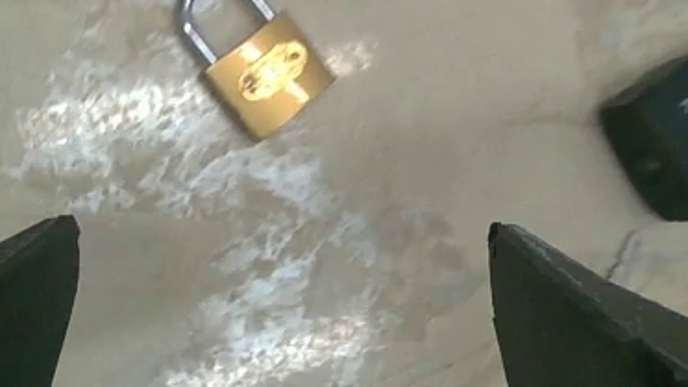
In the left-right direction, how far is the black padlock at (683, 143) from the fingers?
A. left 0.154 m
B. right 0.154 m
B
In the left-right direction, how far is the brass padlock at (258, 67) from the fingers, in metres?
Left 0.013 m.
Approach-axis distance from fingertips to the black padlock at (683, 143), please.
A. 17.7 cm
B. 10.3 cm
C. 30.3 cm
B
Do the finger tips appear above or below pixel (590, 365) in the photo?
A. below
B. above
B
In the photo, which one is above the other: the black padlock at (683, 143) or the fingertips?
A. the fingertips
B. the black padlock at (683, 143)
B
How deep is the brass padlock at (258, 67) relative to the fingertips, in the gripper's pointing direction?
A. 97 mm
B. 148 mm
A
